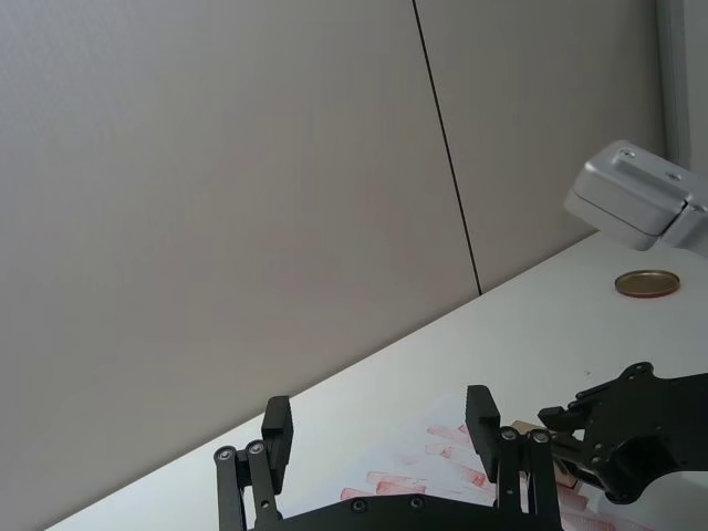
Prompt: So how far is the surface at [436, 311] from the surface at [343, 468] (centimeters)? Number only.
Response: 27.5

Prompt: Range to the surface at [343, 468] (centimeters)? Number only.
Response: 38.5

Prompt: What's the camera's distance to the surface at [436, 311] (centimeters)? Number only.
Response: 60.3

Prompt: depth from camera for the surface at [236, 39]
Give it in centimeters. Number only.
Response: 43.4

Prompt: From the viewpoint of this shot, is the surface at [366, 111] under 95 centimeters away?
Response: yes

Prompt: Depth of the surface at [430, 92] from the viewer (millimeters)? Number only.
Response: 546

